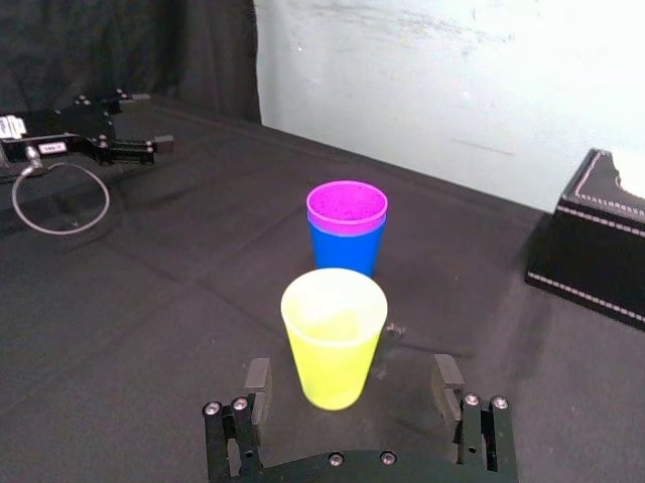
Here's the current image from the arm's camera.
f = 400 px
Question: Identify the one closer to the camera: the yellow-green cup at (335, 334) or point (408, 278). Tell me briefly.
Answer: The yellow-green cup at (335, 334), it seems.

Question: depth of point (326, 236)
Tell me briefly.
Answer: Roughly 30.3cm from the viewpoint.

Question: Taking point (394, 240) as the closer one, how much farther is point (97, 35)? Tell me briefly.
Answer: by 31.3cm

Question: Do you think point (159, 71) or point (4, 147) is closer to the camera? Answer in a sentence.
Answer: The closer one is point (4, 147).

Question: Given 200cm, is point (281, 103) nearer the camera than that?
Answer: yes

